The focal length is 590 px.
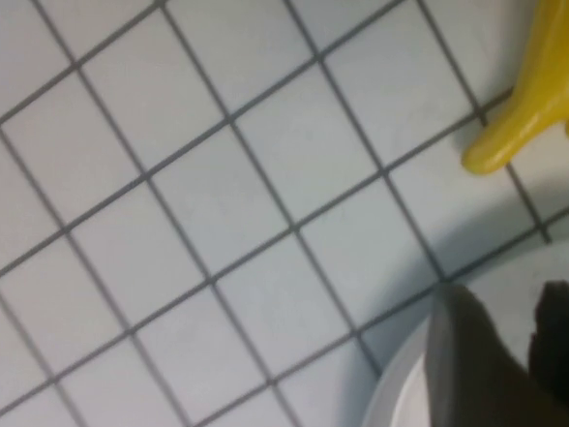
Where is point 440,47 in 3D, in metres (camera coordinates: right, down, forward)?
(0.060, -0.063, 0.227)

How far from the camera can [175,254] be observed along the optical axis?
0.247 meters

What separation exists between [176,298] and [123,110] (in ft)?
0.266

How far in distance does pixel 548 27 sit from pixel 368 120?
72 mm

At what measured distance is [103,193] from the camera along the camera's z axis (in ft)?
0.808

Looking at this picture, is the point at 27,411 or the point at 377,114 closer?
the point at 377,114

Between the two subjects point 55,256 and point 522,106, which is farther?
point 55,256

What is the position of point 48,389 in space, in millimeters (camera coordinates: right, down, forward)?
(-105, 79, 264)

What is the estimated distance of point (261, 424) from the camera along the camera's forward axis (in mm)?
255

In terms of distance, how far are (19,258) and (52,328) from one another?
0.034m

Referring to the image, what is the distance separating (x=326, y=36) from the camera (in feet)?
0.753

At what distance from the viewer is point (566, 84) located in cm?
21.3

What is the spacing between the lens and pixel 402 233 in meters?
0.240

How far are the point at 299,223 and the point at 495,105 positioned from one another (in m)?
0.090

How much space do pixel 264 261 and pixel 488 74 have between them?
0.115 metres

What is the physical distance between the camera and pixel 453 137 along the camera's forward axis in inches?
9.16

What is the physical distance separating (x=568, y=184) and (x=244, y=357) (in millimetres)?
150

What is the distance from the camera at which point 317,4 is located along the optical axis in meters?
0.228

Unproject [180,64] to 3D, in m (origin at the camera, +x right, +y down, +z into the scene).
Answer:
(-0.041, -0.059, 0.236)

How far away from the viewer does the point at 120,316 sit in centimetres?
25.3

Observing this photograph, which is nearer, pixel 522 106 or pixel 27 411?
pixel 522 106
